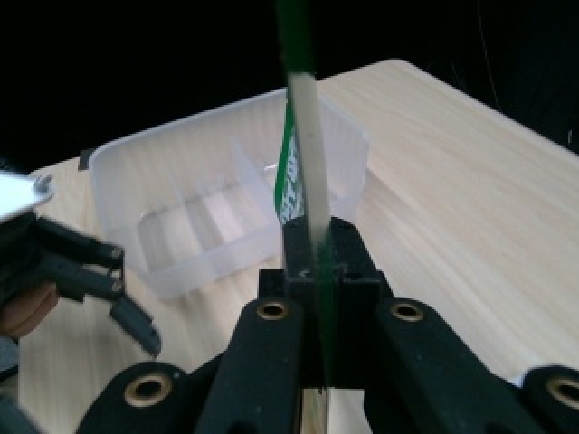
(1) Tell me if the spot at 172,123 is nearer to the camera than 90 centimeters.
Solution: yes
(2) what depth is the spot at 507,246 at
I need it in cm. Roughly is fine. Answer in a sentence.
Solution: I'd estimate 37 centimeters.
(3) For this image, determine the depth of the spot at 561,198. I need it in cm. Roughly is fine. Answer in a sentence.
Solution: I'd say 41 centimeters.
(4) Distance of the spot at 561,198 relative to the spot at 456,293 in cm? Roughly is fine. Tell me briefly.
Solution: Just about 18 centimeters.
